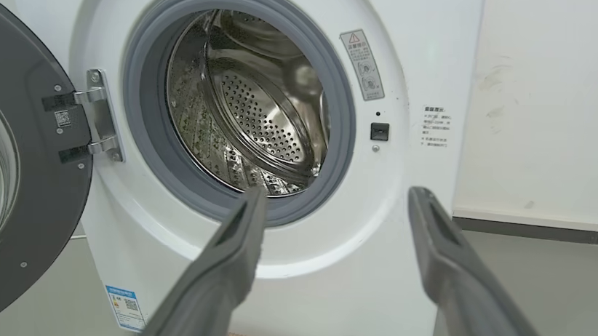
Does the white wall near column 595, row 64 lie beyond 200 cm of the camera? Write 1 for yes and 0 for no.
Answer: 0
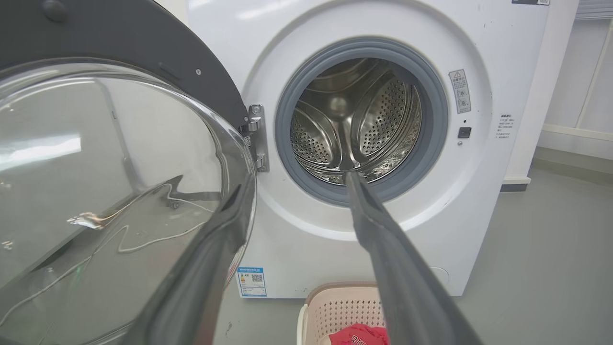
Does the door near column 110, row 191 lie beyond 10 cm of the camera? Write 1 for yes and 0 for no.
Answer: 1
